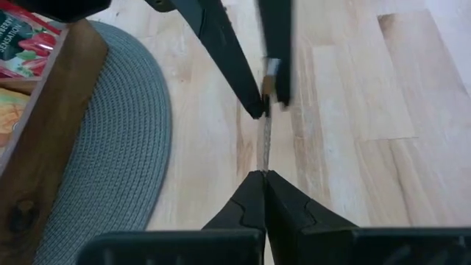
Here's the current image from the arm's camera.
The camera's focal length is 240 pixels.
Q1. If I tell the robot to shift its gripper rightward in the camera frame, will that help it reach the red strawberry sachet at [28, 35]?
A1. no

Q2. I want a half-size crop that excludes the red strawberry sachet at [28, 35]. Which half do I discard, right or left?
A2. left

